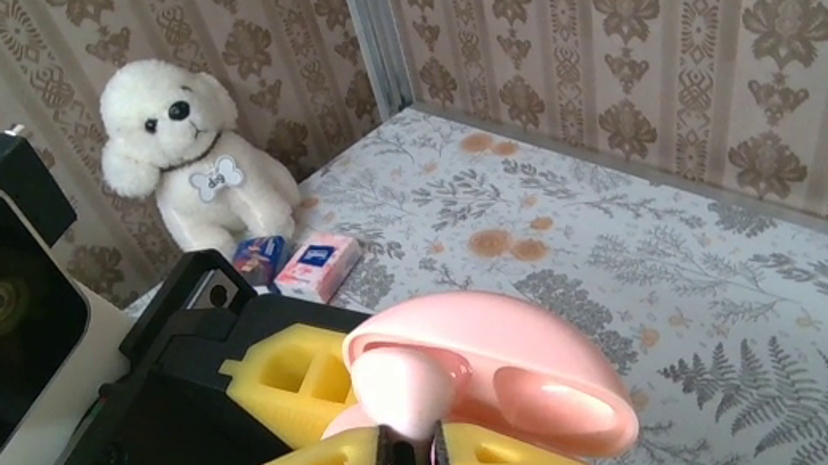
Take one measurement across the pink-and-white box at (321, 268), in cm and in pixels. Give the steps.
True size ≈ 5.6 cm
Edge pixels: (298, 250), (341, 283)
Apparent size = sqrt((341 - 298)^2 + (283 - 250)^2) = 54 px
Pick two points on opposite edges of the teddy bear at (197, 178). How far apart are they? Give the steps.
True size ≈ 20.9 cm
Edge pixels: (116, 71), (242, 236)
Apparent size = sqrt((242 - 116)^2 + (236 - 71)^2) = 208 px
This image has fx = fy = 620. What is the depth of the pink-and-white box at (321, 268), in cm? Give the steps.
Depth = focal length * true size / apparent size = 620 * 5.6 / 54 = 64.3 cm
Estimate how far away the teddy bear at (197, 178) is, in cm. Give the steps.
Depth = focal length * true size / apparent size = 620 * 20.9 / 208 = 62.3 cm
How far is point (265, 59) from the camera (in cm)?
76.4
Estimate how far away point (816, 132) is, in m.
0.520
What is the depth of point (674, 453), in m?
0.410
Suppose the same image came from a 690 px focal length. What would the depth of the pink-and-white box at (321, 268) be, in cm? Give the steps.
Depth = focal length * true size / apparent size = 690 * 5.6 / 54 = 71.6 cm
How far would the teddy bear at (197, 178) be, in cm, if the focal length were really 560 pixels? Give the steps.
Depth = focal length * true size / apparent size = 560 * 20.9 / 208 = 56.3 cm
